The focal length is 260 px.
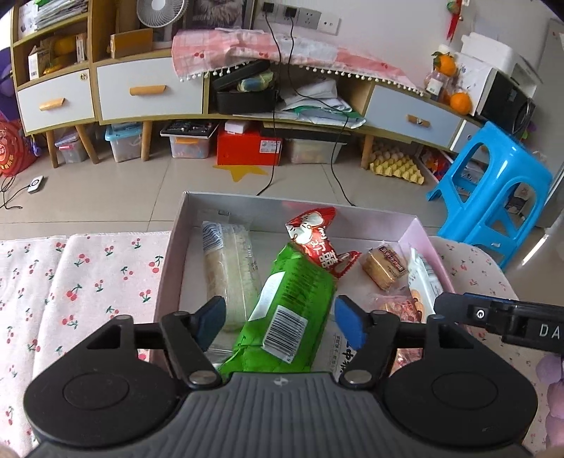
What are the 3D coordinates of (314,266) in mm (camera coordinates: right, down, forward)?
(26, 20, 192)

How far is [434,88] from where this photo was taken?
77.0cm

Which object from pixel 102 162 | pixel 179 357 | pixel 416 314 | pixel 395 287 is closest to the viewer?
pixel 179 357

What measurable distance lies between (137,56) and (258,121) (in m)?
0.480

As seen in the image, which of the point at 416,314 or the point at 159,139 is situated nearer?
the point at 416,314

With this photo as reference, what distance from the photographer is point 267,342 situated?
0.477 feet

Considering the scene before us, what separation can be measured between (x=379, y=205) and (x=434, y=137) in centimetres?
42.4

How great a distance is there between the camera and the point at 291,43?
64.8cm

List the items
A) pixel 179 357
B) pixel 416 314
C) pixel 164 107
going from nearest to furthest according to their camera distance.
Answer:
pixel 179 357
pixel 416 314
pixel 164 107

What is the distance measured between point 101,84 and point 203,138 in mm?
411

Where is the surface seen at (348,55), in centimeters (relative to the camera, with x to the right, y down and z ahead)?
(23.1, -61.6, 70.0)

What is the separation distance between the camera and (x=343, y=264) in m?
0.234

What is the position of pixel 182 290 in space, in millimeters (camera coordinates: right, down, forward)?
(-81, 43, 207)

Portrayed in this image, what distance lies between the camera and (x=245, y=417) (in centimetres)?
4.6

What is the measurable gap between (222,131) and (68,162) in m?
0.678

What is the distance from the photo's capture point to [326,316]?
6.79 inches

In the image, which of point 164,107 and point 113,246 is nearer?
point 113,246

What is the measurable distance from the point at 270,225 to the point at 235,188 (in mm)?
600

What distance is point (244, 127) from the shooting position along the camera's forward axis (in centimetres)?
83.0

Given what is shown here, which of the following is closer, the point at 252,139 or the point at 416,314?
the point at 416,314

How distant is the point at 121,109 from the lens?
66.4 centimetres

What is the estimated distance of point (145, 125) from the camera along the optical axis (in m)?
0.756

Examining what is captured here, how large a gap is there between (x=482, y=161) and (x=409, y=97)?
0.592m
